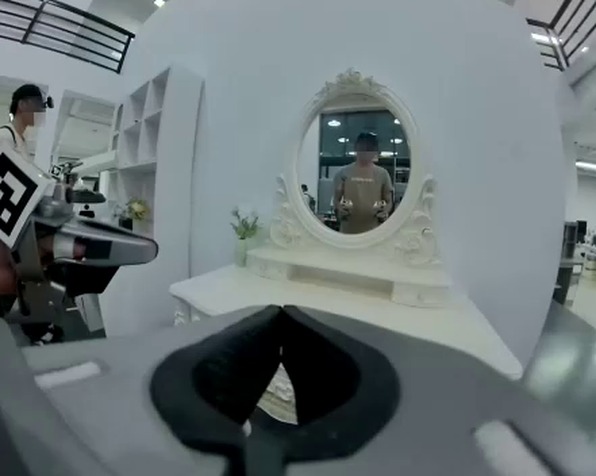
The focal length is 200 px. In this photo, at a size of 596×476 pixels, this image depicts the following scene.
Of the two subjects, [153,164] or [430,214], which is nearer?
[430,214]

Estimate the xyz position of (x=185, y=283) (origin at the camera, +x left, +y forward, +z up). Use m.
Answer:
(0.403, 0.686, -0.176)

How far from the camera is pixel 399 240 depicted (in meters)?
0.73

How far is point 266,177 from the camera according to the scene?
3.117 ft

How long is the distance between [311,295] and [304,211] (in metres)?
0.34

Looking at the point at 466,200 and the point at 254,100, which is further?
the point at 254,100

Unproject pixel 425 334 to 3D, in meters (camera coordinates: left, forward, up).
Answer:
(-0.326, 0.476, -0.257)

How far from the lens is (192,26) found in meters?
1.09

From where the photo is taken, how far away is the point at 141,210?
3.943 feet

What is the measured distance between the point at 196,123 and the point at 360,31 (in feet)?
3.73

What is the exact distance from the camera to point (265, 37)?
0.83 metres

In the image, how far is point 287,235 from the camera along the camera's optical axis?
0.89 m

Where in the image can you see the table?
(308,291)

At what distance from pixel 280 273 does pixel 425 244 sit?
54.8 centimetres

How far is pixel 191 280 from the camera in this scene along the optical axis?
713mm

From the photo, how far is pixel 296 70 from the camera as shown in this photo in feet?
2.61

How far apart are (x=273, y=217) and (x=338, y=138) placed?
0.46 metres

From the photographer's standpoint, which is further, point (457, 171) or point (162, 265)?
point (162, 265)
